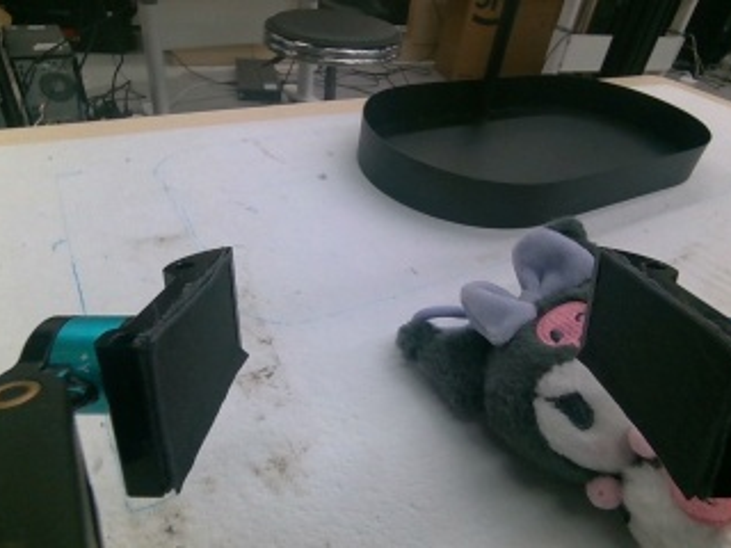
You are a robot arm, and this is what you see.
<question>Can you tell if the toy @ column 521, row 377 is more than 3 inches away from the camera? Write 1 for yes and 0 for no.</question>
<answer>1</answer>
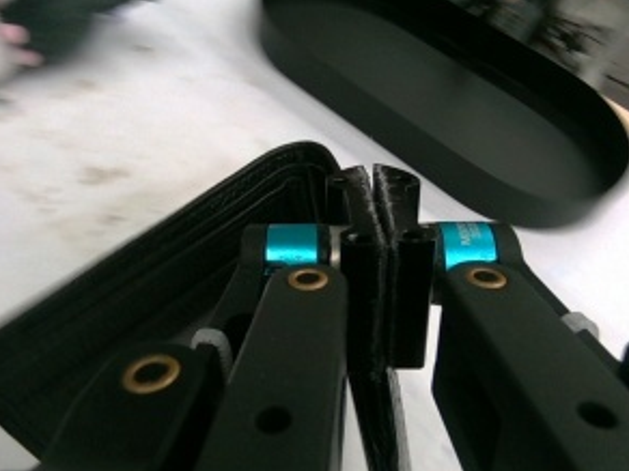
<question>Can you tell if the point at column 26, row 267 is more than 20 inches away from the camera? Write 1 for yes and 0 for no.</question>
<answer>0</answer>
